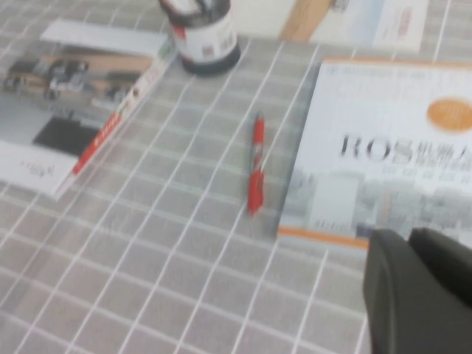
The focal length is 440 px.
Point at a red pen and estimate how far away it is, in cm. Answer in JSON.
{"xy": [257, 166], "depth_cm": 48.9}
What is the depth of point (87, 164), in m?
0.537
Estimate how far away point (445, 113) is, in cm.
47.4
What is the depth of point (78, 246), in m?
0.472
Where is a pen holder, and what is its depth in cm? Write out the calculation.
Position in the image: (204, 36)
Edges: (173, 39), (233, 27)
Span in the image = √((233 − 173)² + (39 − 27)²) = 61 px
True span ≈ 7.8 cm
Distance from the camera = focal length × true span ÷ span in the image = 440 × 7.8 ÷ 61 = 56.3 cm
